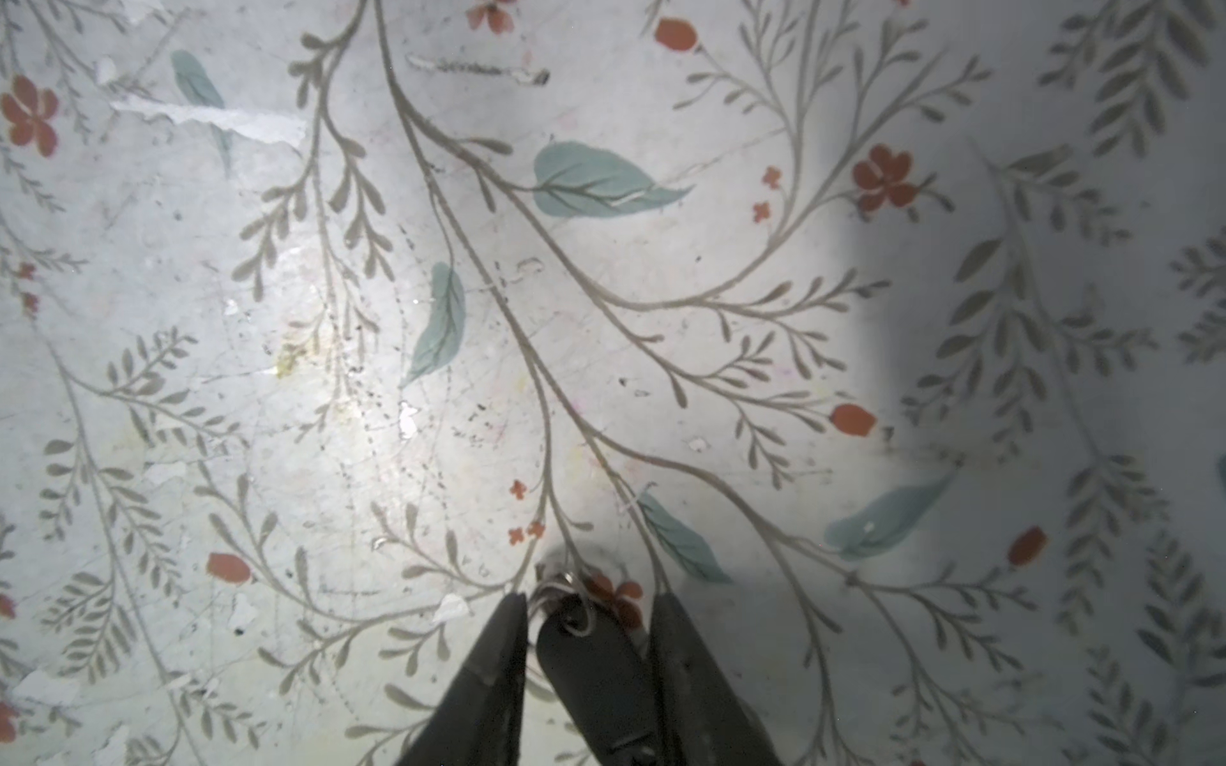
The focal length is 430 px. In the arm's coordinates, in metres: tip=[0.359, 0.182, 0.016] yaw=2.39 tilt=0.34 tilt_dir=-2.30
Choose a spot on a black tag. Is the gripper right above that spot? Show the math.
Black tag: pixel (591, 669)
Where the gripper would land: (586, 594)
Error right in the image ≈ 0.000 m
Error up in the image ≈ -0.012 m
Image right, in the arm's axes = (cos(yaw), sin(yaw)) = (cos(2.39), sin(2.39)) = (-0.731, 0.683)
Image up, in the arm's axes = (-sin(yaw), cos(yaw)) = (-0.683, -0.731)
Move = error right × image right + error up × image up = 0.000 × (-0.731, 0.683) + (-0.012) × (-0.683, -0.731) = (0.008, 0.009) m
Goal = tip + move = (0.359, 0.182) + (0.008, 0.009) = (0.367, 0.191) m
Distance to move = √(0.008² + 0.009²) = 0.012 m
Lined up (within 0.02 m)? 0.012 < 0.02, so yes
